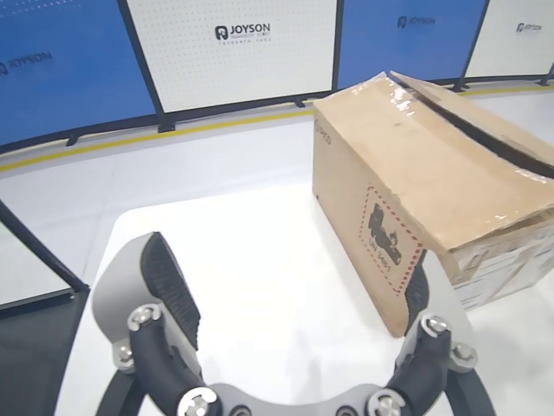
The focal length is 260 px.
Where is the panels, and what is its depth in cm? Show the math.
Location: (224, 61)
Opposite edges: (132, 42), (338, 42)
Apparent size = 338 - 132 = 206 px
Actual size: about 150.1 cm
Depth = focal length * actual size / apparent size = 260 * 150.1 / 206 = 189.4 cm
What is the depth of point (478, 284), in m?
0.255
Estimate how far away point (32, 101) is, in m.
1.632
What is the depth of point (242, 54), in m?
1.889
